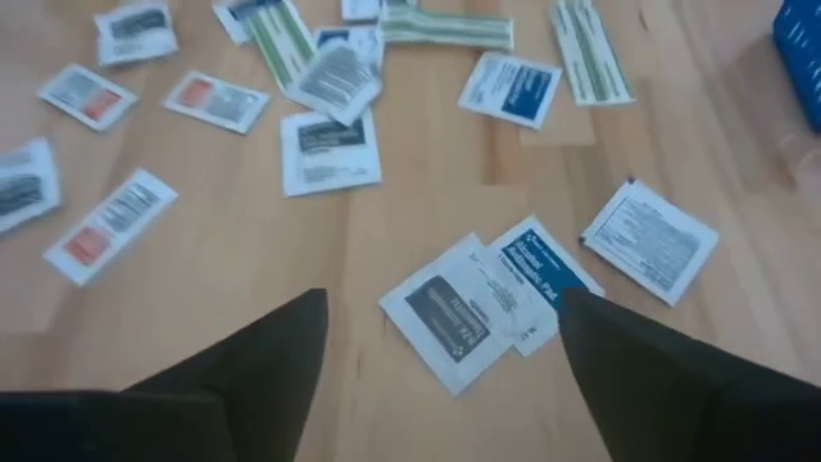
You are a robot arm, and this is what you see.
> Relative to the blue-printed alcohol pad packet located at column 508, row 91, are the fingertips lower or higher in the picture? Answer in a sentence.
In the picture, the fingertips appear lower than the blue-printed alcohol pad packet located at column 508, row 91.
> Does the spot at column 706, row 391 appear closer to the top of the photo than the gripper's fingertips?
No.
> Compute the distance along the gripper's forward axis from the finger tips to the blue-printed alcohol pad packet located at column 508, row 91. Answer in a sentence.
Counting only the direction the gripper points, the blue-printed alcohol pad packet located at column 508, row 91 is ahead of the jaw tips by 16.3 centimeters.
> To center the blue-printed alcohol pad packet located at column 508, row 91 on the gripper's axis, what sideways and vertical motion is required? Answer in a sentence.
The lateral and vertical move bringing the gripper in line with the blue-printed alcohol pad packet located at column 508, row 91 is 4.9 centimeters to the right and 4.8 centimeters up.
